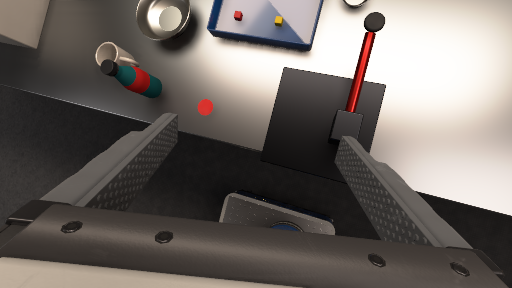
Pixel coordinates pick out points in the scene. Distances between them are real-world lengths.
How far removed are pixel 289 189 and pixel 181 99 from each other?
3.092 feet

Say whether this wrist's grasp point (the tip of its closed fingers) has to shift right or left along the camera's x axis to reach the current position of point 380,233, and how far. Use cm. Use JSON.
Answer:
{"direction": "right", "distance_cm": 6.2}

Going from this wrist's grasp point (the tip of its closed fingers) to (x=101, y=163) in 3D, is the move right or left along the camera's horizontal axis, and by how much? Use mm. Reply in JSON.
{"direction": "left", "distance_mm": 73}

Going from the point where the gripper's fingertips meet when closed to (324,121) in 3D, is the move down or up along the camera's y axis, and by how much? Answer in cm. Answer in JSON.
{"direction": "up", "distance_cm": 4.8}

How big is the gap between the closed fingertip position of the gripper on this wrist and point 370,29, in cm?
38.2

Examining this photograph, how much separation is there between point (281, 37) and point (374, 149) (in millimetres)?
355

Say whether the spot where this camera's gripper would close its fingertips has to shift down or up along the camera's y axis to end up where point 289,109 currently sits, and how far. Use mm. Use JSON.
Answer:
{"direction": "up", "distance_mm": 79}

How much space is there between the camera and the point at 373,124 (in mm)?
583

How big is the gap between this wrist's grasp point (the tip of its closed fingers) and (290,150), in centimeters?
42.0

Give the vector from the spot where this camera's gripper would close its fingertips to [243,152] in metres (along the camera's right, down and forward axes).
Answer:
(-0.077, 0.055, 1.345)

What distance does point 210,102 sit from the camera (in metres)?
0.687

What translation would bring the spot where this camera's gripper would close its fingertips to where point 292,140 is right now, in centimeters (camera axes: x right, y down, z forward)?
(8.5, -0.4, 41.2)

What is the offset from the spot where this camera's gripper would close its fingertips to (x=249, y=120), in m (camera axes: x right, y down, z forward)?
(-0.019, -0.056, 0.455)

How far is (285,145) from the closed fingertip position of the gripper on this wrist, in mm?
421

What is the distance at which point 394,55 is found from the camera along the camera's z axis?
598mm

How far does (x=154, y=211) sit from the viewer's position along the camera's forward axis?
1655 millimetres

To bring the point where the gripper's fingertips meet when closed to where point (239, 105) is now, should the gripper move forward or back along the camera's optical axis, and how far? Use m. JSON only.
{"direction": "forward", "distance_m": 0.464}

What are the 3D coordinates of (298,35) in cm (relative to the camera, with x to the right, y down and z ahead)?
(10.6, -27.0, 64.7)

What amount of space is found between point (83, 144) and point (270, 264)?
2124 millimetres

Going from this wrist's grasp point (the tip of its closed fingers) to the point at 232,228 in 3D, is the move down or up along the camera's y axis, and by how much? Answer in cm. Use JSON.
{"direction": "down", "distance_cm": 2.9}
